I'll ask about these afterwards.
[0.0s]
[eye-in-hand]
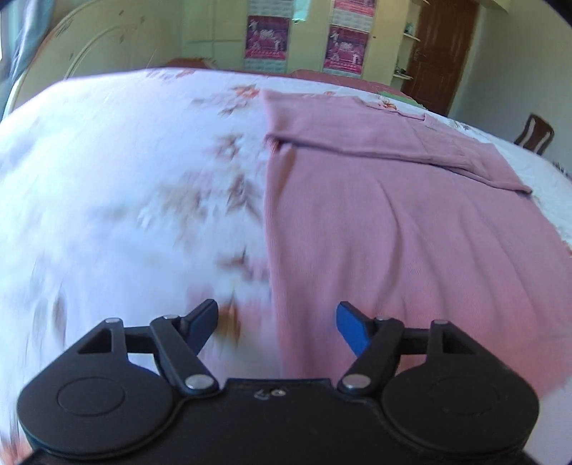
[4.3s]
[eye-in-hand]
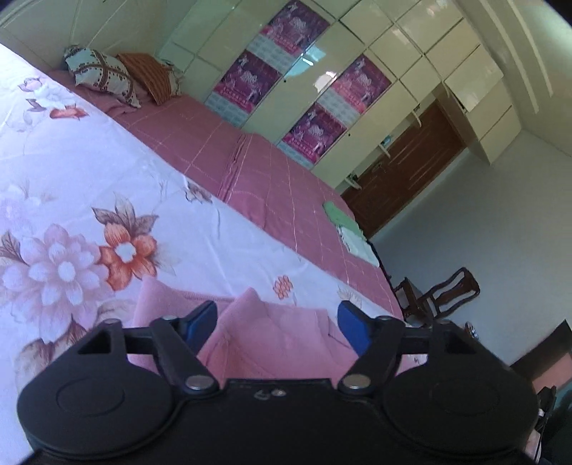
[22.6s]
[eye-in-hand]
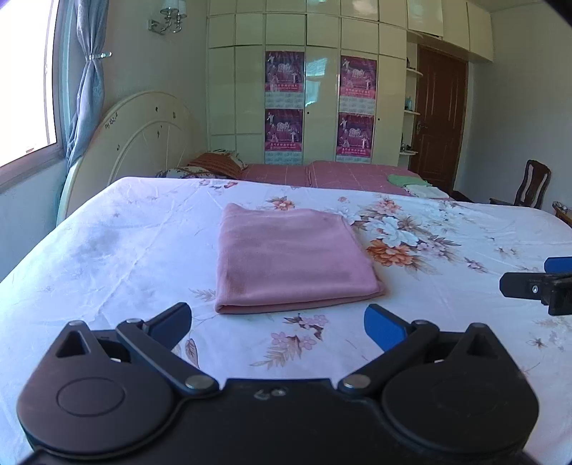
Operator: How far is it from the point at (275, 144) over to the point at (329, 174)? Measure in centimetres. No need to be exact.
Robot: 102
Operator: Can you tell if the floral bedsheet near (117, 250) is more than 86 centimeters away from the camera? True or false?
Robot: False
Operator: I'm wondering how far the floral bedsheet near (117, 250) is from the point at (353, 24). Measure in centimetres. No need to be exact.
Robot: 284
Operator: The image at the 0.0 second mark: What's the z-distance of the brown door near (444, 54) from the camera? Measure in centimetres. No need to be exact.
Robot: 211
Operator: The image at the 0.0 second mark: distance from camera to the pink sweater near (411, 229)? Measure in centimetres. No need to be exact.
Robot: 21
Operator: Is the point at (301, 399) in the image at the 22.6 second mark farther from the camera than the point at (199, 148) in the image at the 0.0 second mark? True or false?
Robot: False
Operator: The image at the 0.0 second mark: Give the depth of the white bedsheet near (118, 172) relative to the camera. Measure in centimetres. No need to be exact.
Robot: 22
